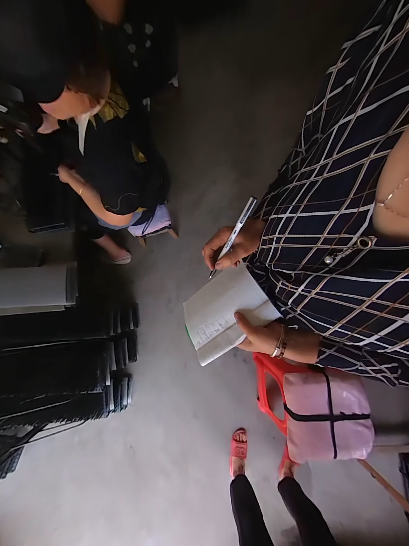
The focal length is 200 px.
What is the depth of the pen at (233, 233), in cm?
35.2
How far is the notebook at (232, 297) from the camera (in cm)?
44.8
